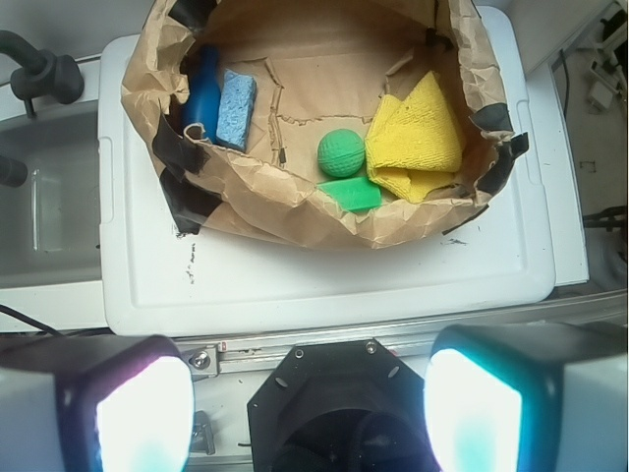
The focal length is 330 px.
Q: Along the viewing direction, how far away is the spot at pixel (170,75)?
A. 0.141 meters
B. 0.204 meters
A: B.
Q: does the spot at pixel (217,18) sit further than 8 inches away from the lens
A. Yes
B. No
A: A.
